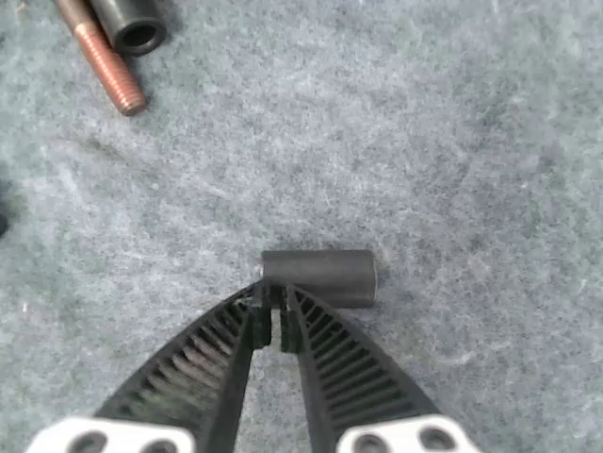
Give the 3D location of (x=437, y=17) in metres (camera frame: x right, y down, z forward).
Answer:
(0.046, -0.076, 0.155)

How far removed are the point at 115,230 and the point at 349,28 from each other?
107 millimetres

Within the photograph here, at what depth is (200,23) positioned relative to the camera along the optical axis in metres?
0.15

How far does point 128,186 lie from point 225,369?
0.08 meters

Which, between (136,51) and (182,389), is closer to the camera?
(182,389)

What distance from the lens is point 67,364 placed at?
0.13 m

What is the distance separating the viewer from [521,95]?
153 millimetres

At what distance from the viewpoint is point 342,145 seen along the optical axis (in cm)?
14.8

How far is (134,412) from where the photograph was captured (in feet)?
0.26

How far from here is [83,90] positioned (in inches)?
5.70

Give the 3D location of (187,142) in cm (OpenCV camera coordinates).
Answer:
(-4.2, -2.9, 14.5)

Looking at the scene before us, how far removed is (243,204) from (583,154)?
0.12 meters

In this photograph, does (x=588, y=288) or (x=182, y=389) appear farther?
(x=588, y=288)

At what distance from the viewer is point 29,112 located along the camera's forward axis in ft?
0.47

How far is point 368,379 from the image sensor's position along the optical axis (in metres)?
0.09

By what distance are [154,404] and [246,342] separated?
3.1cm

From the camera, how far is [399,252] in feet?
0.47

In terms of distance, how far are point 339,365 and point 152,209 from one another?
83mm

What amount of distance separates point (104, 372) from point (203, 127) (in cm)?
8.5

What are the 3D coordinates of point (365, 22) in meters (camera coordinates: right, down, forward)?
(0.020, -0.074, 0.153)

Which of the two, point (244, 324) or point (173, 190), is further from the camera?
point (173, 190)
